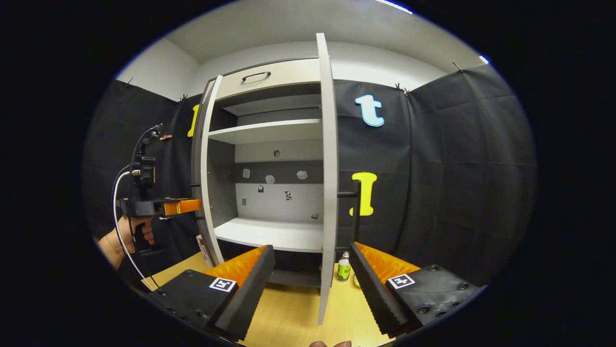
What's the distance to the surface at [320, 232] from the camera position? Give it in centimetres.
It's roughly 55.7 centimetres from the lens.

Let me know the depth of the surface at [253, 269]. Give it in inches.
That's 3.5 inches.

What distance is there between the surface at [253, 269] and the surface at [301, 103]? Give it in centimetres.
~62.1 centimetres

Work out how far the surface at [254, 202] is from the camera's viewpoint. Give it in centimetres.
It's about 69.6 centimetres away.

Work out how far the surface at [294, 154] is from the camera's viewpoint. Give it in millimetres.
About 644 millimetres.

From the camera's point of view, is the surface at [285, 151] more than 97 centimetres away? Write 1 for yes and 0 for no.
0

